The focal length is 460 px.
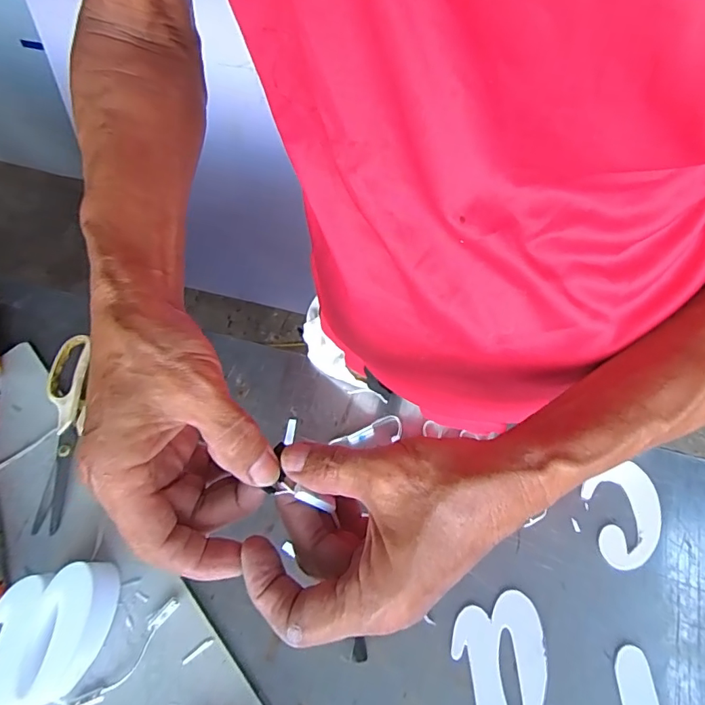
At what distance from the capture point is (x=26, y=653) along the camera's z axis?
400mm

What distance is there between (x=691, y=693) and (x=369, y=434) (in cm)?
31.8

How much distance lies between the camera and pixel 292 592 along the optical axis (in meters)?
0.235

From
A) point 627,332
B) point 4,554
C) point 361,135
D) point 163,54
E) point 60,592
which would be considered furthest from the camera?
point 4,554

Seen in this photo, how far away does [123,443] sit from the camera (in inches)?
9.02

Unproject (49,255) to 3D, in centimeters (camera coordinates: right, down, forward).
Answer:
(-101.2, -34.8, 168.0)

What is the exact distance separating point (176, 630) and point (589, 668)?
0.328 meters

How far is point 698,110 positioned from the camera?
0.473 ft

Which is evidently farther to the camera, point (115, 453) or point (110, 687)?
point (110, 687)

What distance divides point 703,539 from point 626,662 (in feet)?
0.403

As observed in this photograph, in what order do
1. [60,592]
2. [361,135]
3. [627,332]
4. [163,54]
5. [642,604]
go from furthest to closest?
[60,592] > [642,604] > [163,54] > [627,332] > [361,135]

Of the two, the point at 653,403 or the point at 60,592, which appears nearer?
the point at 653,403

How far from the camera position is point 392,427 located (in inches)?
18.65

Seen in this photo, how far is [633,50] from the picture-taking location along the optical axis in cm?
13.3

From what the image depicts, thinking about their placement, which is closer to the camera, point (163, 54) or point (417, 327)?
point (417, 327)

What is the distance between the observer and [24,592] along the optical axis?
0.416 m

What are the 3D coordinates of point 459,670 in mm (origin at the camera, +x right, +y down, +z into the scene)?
(88, 243, 386)

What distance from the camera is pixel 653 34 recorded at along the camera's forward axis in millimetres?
126

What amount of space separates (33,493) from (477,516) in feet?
1.484

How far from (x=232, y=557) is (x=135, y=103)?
27.8 centimetres

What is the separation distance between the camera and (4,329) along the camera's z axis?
0.582 meters

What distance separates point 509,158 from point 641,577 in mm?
373

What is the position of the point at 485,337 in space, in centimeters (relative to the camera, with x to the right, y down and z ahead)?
(7.8, -1.0, 25.9)
